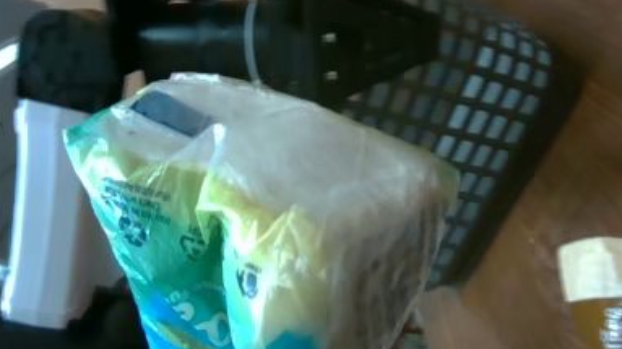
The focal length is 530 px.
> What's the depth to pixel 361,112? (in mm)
It's roughly 545 mm from the lens.
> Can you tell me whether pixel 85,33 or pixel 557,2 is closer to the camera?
Looks like pixel 85,33.
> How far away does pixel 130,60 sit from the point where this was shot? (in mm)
It's roughly 367 mm from the lens.
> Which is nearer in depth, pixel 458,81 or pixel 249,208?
Looks like pixel 249,208.
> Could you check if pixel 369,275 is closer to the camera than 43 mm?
no
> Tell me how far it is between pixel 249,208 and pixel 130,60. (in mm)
They're about 334 mm apart.
